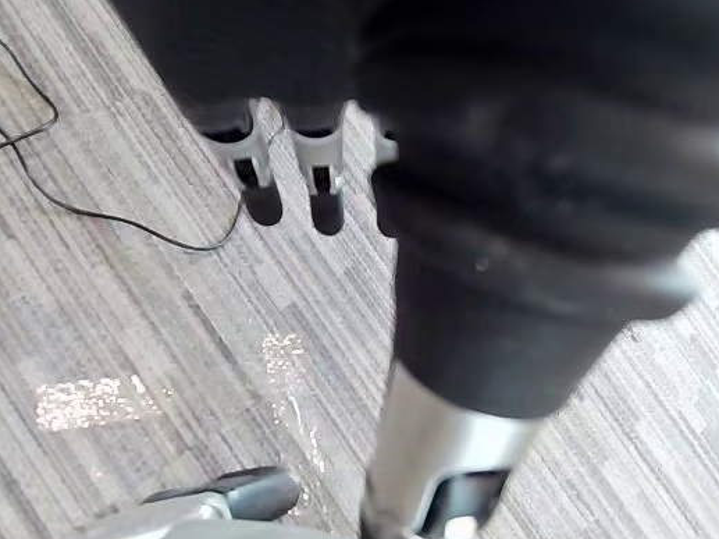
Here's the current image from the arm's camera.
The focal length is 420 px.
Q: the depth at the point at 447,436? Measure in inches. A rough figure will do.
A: 3 in
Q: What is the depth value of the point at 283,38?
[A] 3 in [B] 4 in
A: A
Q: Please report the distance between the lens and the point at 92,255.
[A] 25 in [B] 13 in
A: A
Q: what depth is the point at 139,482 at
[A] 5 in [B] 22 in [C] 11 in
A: B
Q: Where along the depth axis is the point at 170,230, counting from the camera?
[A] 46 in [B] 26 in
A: B
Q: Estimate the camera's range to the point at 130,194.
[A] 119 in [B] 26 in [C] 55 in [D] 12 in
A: B
